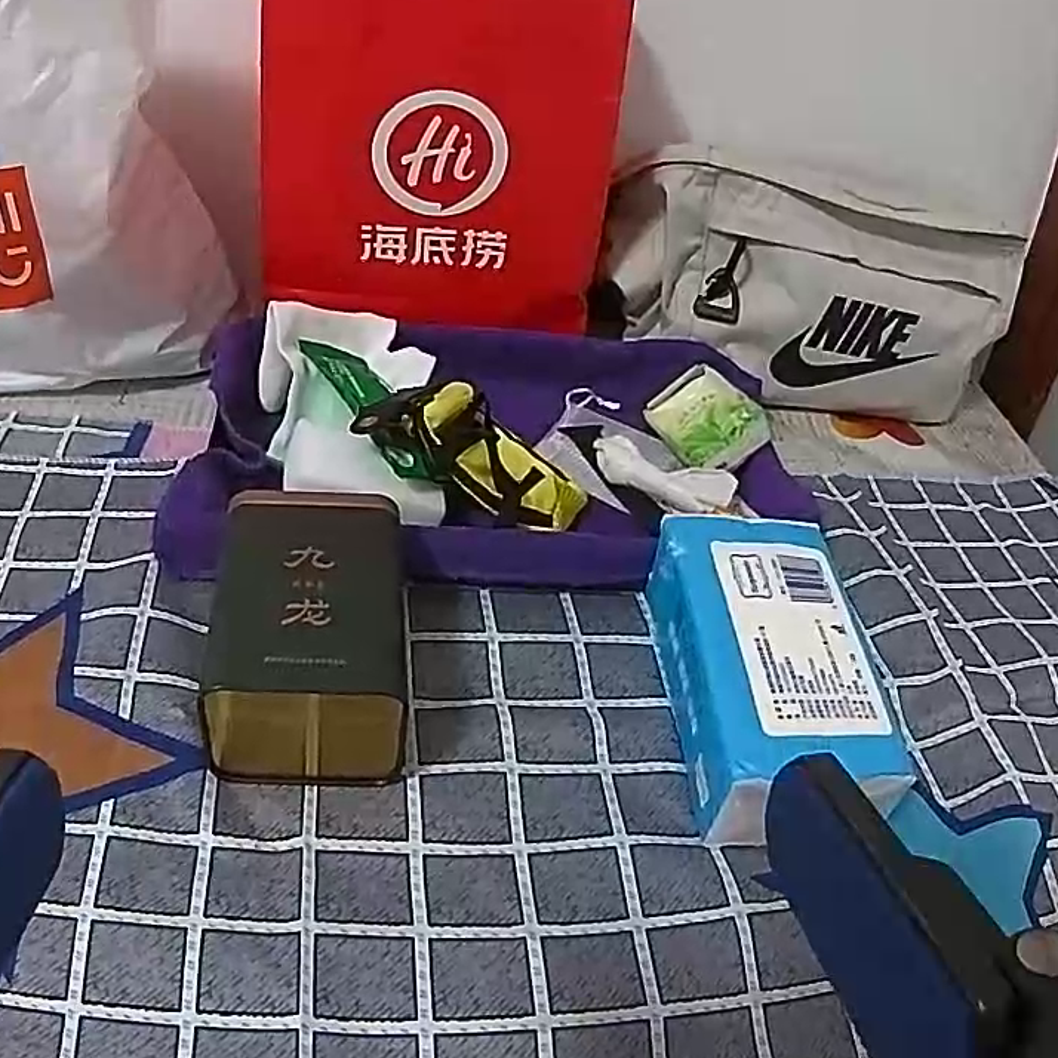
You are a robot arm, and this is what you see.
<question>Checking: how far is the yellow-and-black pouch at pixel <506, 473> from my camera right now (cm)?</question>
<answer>I'd estimate 49.0 cm.</answer>
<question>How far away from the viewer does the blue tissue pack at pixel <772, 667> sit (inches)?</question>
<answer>14.4 in.</answer>
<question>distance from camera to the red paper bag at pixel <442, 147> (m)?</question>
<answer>Its depth is about 0.542 m.</answer>
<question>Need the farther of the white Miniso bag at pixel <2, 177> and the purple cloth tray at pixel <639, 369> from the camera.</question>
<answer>The purple cloth tray, I'd say.</answer>
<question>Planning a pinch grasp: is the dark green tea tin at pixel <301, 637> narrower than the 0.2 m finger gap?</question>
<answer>Yes.</answer>
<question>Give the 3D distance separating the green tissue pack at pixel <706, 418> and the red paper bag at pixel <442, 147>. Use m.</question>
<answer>Straight line: 0.237 m.</answer>
